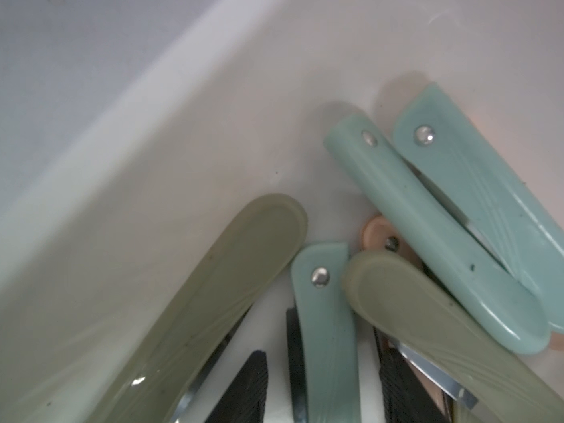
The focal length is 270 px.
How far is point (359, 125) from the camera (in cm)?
8.5
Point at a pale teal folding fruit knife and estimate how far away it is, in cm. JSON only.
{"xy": [512, 268], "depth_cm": 8.7}
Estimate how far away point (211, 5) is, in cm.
9.0
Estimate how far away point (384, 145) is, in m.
0.09
